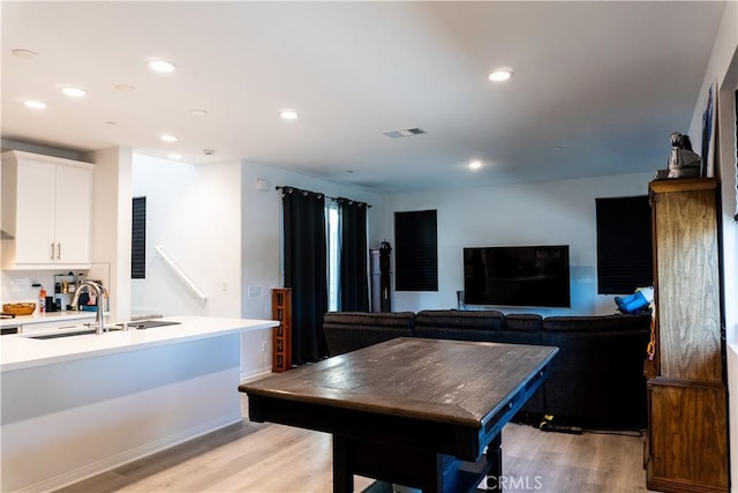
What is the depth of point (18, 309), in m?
4.430
